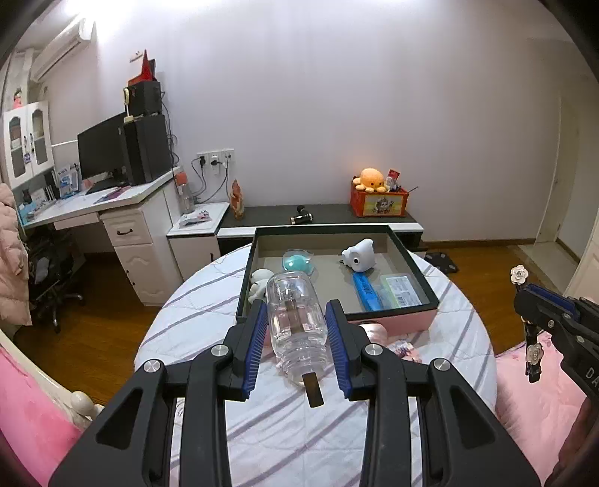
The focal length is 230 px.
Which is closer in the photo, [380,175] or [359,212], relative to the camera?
[380,175]

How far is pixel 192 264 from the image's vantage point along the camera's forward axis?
4.183ft

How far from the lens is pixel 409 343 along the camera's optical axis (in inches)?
10.34

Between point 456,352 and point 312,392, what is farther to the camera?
point 456,352

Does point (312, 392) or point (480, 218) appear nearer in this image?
point (312, 392)

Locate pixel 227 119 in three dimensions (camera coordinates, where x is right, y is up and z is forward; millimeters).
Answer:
(-401, 764, 1196)

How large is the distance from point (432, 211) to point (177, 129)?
6.321 feet

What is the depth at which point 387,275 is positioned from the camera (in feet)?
1.188

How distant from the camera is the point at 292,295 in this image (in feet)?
0.396

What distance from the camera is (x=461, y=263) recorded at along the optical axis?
5.104ft

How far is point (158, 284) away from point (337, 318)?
134.6cm

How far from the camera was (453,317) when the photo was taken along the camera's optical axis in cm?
30.9

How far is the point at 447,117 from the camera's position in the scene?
117.2 cm

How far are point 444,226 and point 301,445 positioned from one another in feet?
6.459

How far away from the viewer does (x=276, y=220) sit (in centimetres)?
131.1

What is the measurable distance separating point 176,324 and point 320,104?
1.333 metres

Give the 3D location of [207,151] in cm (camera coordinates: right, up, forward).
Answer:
(-54.3, 59.6, 129.2)

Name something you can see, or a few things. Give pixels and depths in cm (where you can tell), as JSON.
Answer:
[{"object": "clear plastic bottle", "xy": [296, 322]}, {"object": "clear case", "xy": [404, 290]}, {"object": "white striped cover", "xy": [195, 311], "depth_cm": 34.8}, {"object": "white toy", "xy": [358, 256], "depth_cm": 39.0}, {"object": "clip", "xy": [519, 274]}, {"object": "pink-walled box", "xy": [397, 323], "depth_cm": 28.4}]
